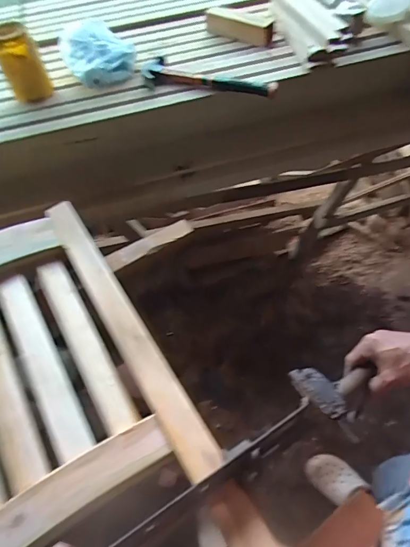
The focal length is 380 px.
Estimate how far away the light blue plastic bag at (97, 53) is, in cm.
93.6
